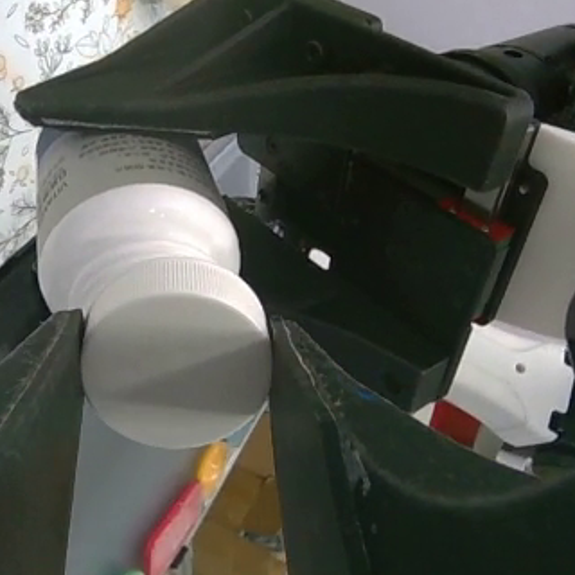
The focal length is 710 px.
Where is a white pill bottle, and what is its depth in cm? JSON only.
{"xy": [139, 254], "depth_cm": 15.3}
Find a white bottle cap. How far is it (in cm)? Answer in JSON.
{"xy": [175, 347], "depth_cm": 13.7}
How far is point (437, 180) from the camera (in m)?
0.19
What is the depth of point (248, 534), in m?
2.16
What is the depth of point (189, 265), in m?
0.14
